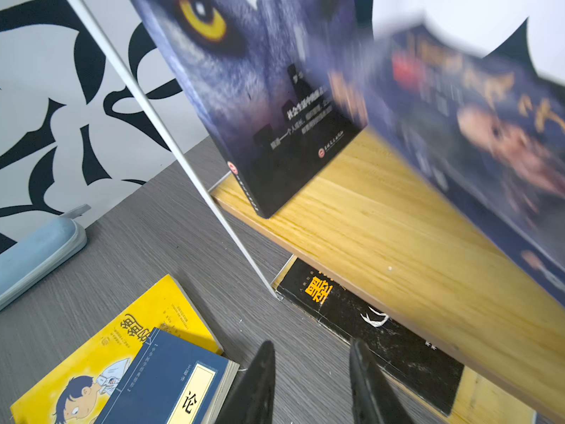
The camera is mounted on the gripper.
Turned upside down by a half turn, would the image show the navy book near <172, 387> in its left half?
no

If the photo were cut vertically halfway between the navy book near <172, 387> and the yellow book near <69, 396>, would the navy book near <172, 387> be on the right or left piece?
right

